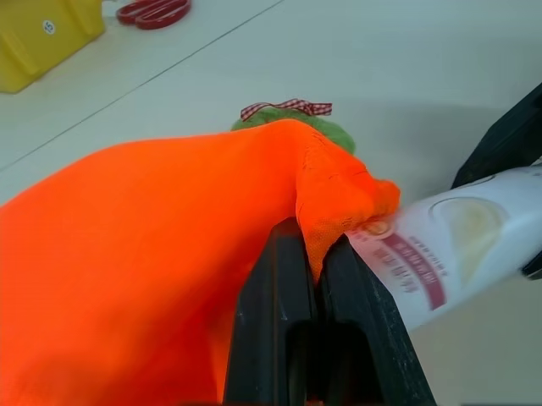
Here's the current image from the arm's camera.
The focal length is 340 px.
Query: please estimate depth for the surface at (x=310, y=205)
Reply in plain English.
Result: Looks like 78 mm.
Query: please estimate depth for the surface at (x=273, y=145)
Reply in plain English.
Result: Looks like 103 mm.
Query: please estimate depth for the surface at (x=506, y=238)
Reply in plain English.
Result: Looks like 114 mm.
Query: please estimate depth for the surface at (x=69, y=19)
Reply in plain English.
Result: Looks like 351 mm.
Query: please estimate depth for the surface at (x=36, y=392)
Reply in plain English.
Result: Looks like 86 mm.
